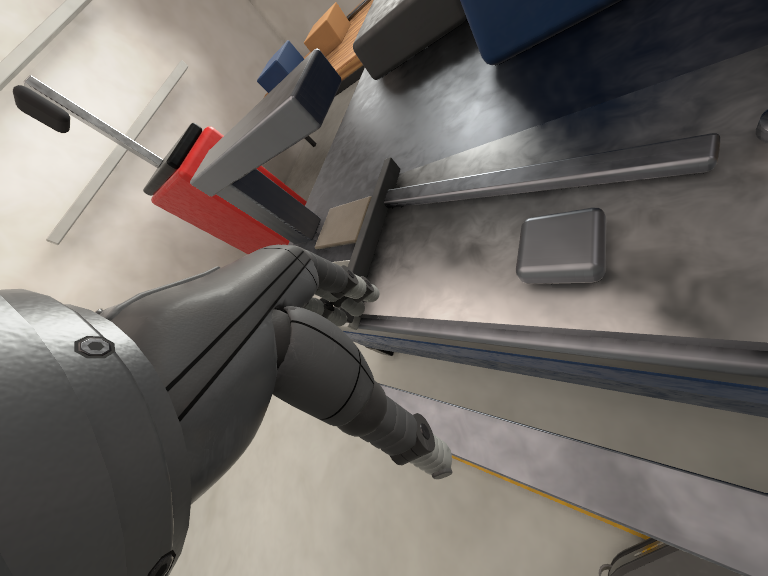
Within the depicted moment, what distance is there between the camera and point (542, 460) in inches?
19.88

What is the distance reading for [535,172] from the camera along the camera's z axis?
1.932ft

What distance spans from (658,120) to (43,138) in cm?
431.2

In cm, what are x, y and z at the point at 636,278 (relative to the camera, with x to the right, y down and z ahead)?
(38.6, -1.5, 43.3)

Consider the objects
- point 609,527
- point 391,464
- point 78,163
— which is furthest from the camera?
point 78,163

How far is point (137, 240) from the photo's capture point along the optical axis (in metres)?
3.08

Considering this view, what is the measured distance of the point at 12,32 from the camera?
2473 mm

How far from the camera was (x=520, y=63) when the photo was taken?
872 millimetres

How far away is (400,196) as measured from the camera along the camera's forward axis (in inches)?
33.20

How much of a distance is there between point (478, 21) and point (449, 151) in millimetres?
354

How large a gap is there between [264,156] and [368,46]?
1071mm

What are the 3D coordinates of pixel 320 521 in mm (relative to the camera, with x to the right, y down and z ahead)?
(-357, 1311, 1589)

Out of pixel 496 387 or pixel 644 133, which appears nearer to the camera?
pixel 644 133

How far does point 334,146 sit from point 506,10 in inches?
37.51

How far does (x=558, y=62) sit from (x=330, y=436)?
6.684ft

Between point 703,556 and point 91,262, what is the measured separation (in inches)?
164.42

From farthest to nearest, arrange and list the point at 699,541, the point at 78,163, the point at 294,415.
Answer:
the point at 78,163
the point at 294,415
the point at 699,541

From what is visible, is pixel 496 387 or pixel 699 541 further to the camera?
pixel 496 387

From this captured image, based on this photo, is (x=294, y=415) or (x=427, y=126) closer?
(x=427, y=126)

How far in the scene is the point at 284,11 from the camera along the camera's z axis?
402.5 cm

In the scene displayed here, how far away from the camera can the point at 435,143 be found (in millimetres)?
968

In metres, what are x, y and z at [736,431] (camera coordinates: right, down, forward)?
(1.071, 0.436, 0.860)

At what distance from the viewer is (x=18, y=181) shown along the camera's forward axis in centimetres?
248.8
